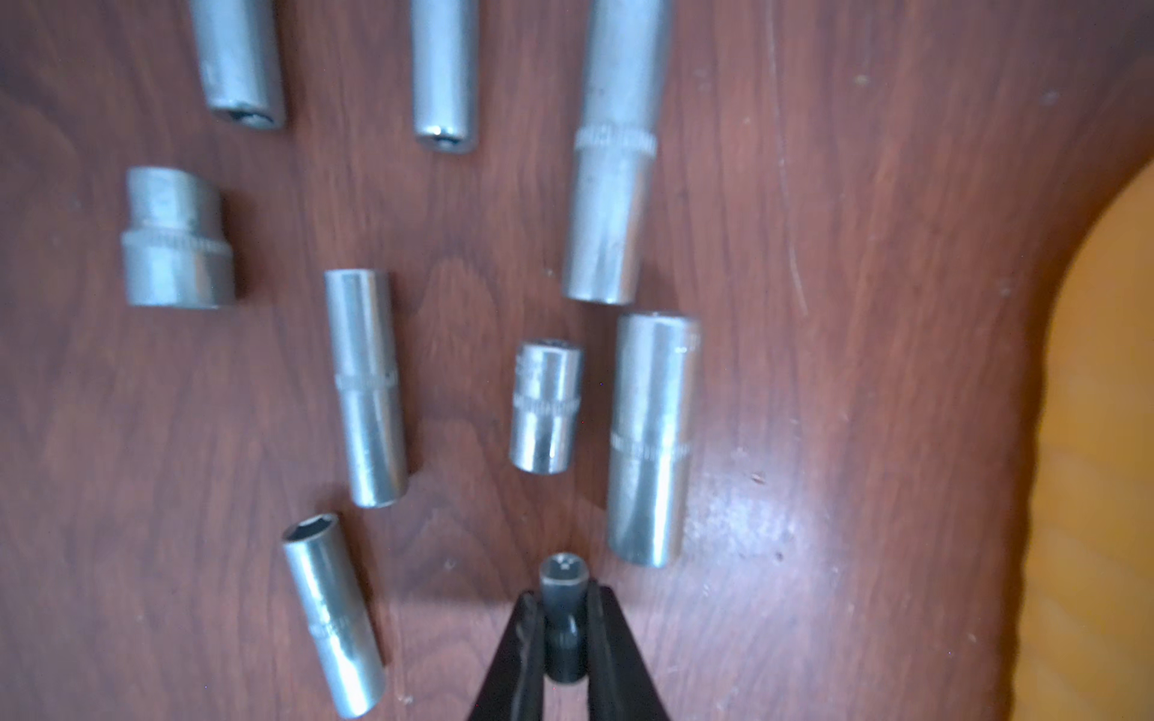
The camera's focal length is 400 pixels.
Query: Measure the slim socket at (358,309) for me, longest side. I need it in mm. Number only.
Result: 48
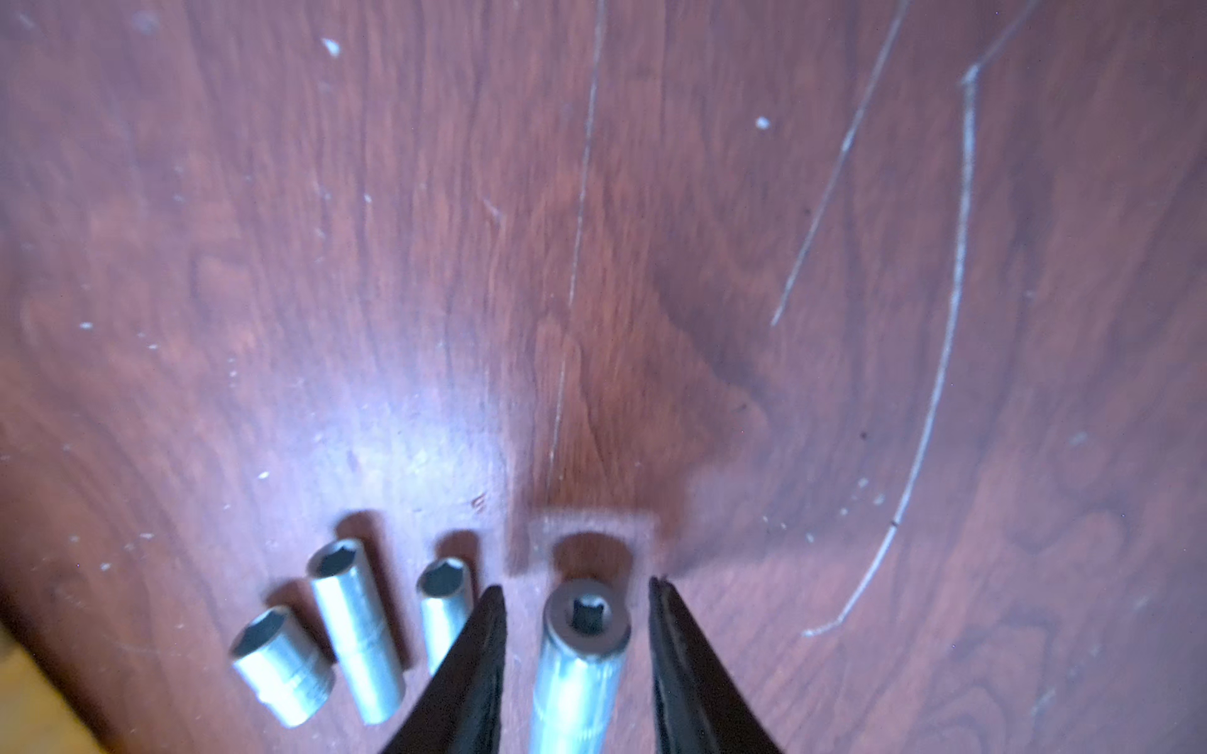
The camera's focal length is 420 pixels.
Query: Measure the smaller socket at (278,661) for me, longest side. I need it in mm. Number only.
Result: 26
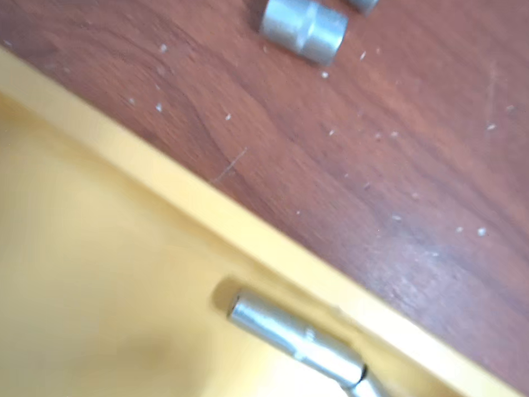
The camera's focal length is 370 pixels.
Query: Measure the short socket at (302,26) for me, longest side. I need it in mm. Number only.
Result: 24
